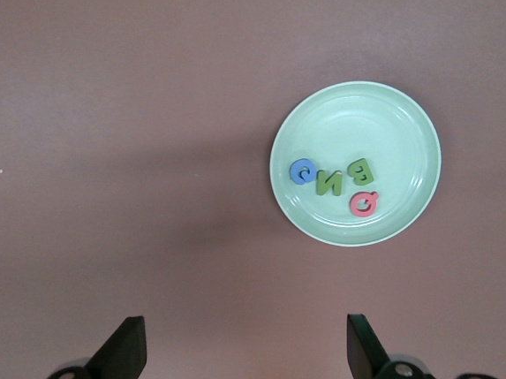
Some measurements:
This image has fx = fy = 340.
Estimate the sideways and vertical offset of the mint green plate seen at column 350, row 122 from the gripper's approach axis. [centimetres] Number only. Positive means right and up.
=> (11, 12)
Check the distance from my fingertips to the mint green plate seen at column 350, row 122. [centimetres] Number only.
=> 30
